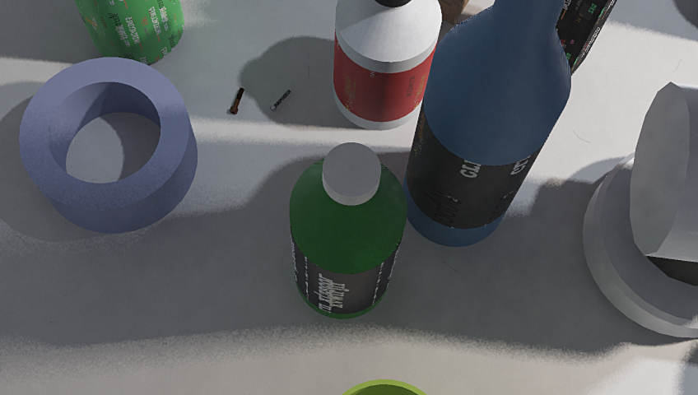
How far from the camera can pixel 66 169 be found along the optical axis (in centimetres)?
66.7

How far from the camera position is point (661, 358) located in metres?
0.63

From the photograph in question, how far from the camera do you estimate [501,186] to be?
55.0cm

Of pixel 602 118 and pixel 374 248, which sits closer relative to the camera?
pixel 374 248

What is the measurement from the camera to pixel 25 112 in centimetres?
63.0

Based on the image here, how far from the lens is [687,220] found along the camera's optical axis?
504 mm

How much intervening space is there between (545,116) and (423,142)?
9.0 cm

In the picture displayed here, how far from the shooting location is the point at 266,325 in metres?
0.63

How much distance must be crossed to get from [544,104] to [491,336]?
0.708 ft

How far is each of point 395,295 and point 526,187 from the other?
0.13 metres

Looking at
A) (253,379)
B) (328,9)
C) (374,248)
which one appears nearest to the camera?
(374,248)

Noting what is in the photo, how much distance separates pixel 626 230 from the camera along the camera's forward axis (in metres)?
0.63

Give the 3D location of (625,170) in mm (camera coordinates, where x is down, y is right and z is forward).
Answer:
(-19, 193, 643)

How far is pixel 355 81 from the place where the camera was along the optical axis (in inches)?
24.72

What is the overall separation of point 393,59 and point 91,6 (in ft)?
0.68

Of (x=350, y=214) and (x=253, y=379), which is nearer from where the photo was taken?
(x=350, y=214)

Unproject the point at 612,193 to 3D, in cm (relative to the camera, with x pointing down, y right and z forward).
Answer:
(-0.3, 18.2, 63.6)
